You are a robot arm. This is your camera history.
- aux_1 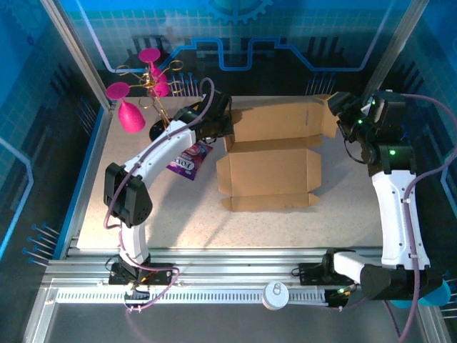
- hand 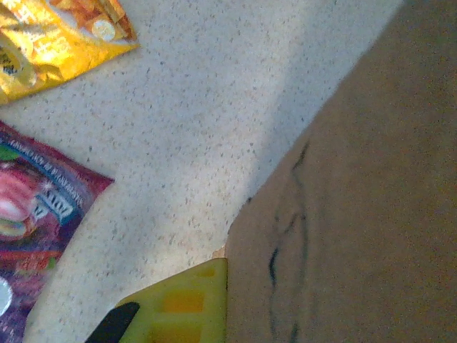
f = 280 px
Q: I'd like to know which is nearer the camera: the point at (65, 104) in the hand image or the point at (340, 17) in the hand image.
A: the point at (65, 104) in the hand image
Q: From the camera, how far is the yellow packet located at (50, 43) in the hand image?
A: 25.6 cm
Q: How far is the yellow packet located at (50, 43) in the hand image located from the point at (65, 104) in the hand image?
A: 5.5 cm
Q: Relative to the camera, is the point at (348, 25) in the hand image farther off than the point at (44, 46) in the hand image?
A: yep
